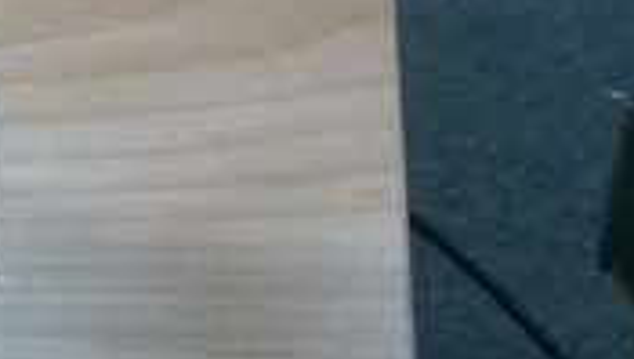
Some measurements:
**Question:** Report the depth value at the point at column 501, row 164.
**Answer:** I'd estimate 95.3 cm.

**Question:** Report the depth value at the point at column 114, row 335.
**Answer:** I'd estimate 12.4 cm.

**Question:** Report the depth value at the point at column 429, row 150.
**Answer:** I'd estimate 95.7 cm.

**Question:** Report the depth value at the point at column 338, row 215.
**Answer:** I'd estimate 14.1 cm.

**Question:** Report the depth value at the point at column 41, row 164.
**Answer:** I'd estimate 14.1 cm.

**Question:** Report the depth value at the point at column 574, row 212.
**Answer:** I'd estimate 92.4 cm.

